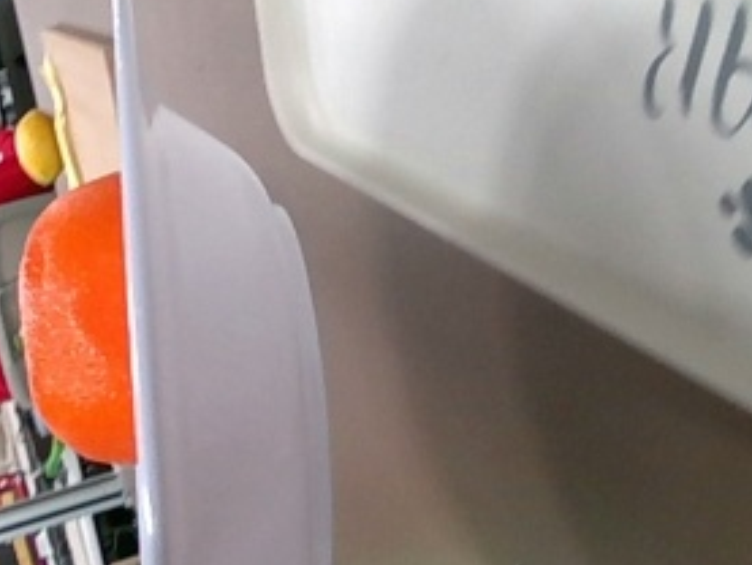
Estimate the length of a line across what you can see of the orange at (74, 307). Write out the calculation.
Physical size ≈ 6.2 cm
Endpoints: (67, 193), (83, 453)
Size in pixels = √((83 - 67)² + (453 - 193)²) = 260 px
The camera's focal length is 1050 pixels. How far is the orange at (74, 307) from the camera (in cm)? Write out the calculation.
Distance from the camera = focal length × physical size / size in pixels = 1050 × 6.2 / 260 = 25.0 cm
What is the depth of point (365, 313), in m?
0.469
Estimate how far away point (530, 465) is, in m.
0.356
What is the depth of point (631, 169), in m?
0.263
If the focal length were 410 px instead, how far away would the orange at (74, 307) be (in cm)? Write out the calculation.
Distance from the camera = focal length × physical size / size in pixels = 410 × 6.2 / 260 = 9.8 cm
